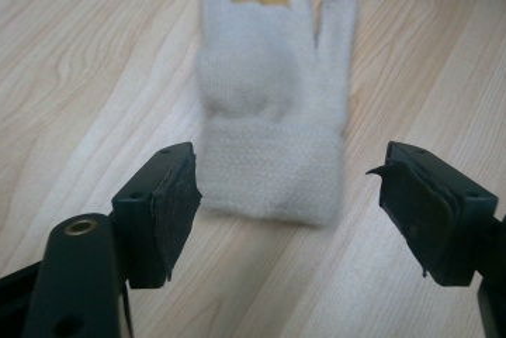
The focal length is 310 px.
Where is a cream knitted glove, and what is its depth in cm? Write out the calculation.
Pixel: (273, 69)
Edge pixels: (204, 101), (346, 113)
Size in the image = √((346 − 204)² + (113 − 101)²) = 143 px
Actual size ≈ 8.1 cm
Distance from the camera = focal length × actual size ÷ size in the image = 310 × 8.1 ÷ 143 = 17.6 cm
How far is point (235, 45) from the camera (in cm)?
16.4
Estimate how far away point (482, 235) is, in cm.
7.3
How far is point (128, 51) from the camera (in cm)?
18.9
